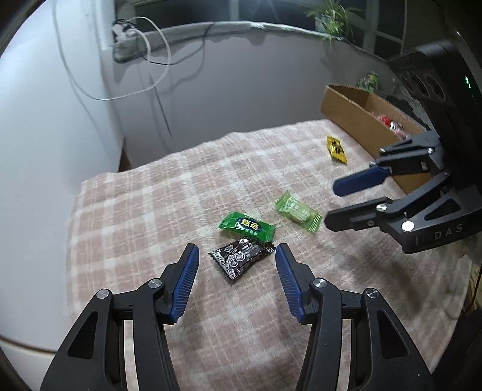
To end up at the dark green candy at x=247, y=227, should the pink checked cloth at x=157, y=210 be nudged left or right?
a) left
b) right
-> b) right
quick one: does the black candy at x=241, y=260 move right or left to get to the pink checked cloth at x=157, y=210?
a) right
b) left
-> b) left
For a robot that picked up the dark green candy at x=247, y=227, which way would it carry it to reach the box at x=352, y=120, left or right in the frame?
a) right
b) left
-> a) right
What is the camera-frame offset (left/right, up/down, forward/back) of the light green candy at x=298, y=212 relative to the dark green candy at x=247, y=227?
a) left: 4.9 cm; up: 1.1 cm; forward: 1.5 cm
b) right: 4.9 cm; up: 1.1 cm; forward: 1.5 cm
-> b) right: 4.9 cm; up: 1.1 cm; forward: 1.5 cm
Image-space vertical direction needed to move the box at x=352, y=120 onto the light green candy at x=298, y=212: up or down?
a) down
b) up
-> a) down
